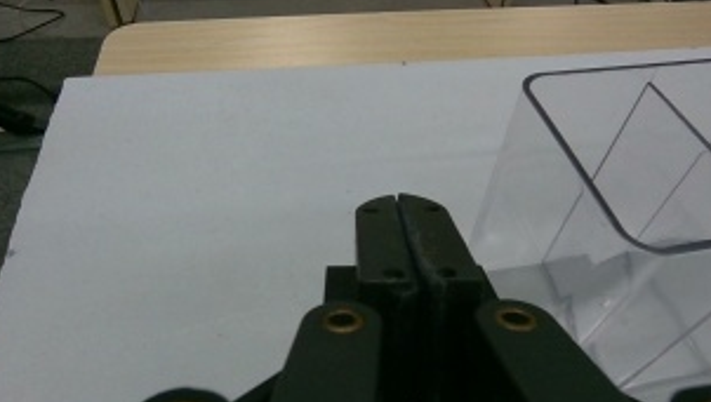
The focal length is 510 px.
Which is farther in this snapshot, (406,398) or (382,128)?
(382,128)

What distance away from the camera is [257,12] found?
1654 millimetres

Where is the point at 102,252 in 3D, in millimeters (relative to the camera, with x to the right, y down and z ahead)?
(-107, 22, 215)

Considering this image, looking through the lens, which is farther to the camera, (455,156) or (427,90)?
(427,90)

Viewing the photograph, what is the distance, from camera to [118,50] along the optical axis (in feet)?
1.15

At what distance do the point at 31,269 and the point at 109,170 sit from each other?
0.06 metres

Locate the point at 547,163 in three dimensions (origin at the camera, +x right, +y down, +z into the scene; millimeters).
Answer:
(52, -10, 138)

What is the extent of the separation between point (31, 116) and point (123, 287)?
1247 millimetres

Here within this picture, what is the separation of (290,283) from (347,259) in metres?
0.03

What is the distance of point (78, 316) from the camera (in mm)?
195

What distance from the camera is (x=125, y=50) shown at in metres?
0.35

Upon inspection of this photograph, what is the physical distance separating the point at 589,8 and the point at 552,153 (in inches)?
13.71

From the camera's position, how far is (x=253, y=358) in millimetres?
187

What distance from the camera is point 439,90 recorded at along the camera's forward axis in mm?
301

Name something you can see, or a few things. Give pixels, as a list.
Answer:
- clear organizer (681,212)

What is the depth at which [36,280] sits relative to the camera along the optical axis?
0.671 feet

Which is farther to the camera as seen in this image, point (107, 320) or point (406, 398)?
point (107, 320)

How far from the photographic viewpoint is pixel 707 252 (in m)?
0.11
